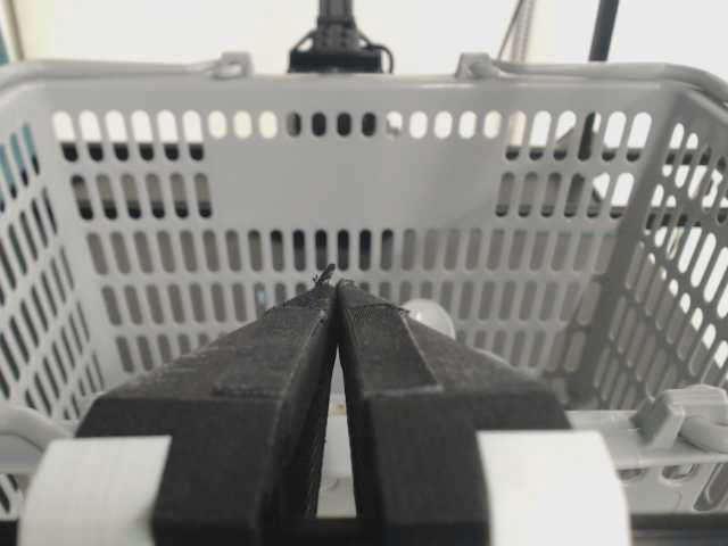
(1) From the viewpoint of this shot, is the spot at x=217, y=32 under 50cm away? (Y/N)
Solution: N
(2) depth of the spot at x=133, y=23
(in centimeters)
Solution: 89.6
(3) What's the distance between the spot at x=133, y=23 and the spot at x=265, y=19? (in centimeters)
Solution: 16.4
